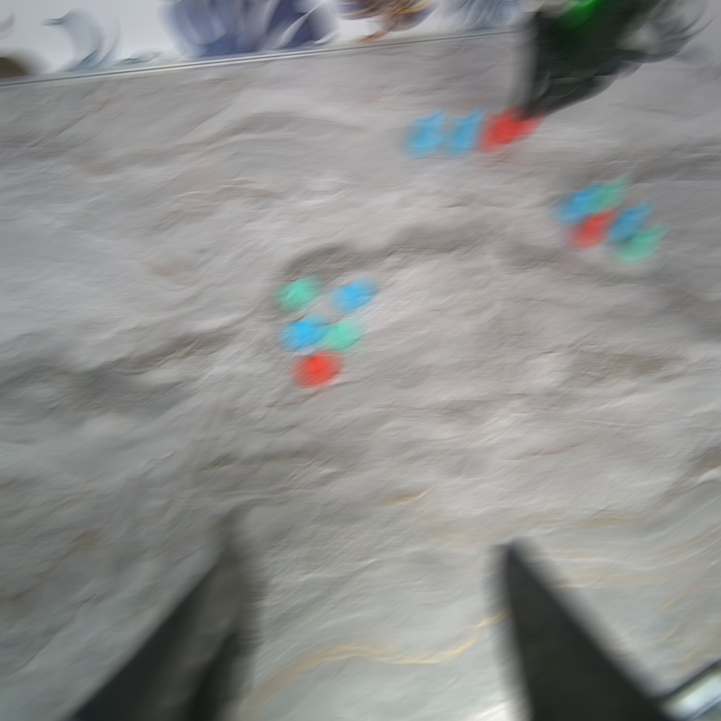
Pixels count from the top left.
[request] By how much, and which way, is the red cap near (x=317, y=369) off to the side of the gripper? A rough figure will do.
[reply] left: 48 mm
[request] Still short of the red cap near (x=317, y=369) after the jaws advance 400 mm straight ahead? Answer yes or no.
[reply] no
